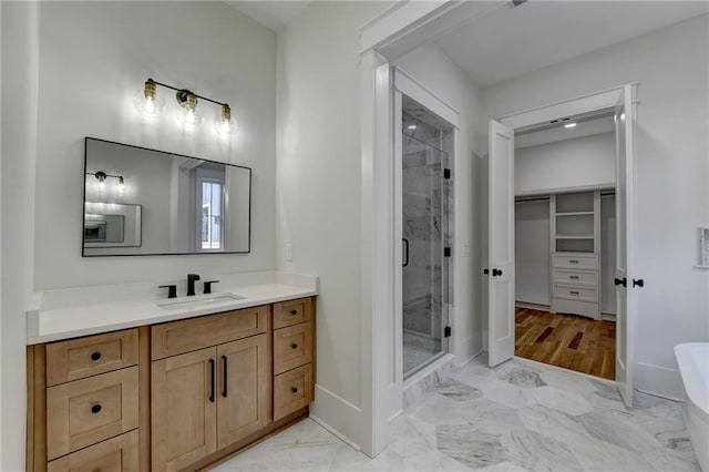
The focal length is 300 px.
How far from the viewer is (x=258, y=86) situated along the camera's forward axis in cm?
239

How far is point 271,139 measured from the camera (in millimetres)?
2457

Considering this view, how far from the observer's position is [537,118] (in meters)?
3.08

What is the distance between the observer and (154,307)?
163 centimetres

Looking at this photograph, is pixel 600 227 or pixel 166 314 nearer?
pixel 166 314

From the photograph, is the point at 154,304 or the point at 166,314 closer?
the point at 166,314

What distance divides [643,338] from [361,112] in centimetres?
298

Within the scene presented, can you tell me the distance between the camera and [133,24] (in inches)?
72.0

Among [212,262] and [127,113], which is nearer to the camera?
[127,113]

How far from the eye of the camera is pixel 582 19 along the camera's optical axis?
240cm

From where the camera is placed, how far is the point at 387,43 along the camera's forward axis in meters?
1.69

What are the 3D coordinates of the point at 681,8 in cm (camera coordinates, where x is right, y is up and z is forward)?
(247, 172, 229)

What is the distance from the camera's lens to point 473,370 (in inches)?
114

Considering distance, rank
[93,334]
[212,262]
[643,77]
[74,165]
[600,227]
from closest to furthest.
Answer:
[93,334]
[74,165]
[212,262]
[643,77]
[600,227]

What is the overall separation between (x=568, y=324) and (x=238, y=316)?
4598mm

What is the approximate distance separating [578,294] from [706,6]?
3657 mm

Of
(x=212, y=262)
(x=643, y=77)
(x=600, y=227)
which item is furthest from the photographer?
(x=600, y=227)

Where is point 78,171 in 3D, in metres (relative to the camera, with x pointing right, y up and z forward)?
(-1.49, 0.35, 1.64)

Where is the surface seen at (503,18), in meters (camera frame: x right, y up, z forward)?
(1.18, 1.73, 2.41)

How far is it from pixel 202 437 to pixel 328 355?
0.80 meters

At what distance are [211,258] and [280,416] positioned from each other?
1.14 meters

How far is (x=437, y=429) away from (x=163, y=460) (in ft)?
5.14

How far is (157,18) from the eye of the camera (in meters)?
1.92
